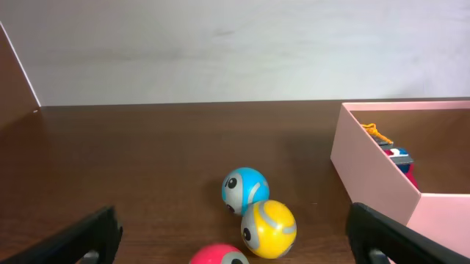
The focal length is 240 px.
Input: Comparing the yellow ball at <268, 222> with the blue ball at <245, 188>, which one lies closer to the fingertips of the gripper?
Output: The yellow ball
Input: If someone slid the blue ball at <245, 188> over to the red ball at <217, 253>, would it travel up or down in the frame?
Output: Down
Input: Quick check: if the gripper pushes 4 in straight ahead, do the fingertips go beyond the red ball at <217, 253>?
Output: Yep
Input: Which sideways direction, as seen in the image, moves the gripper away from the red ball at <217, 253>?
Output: Right
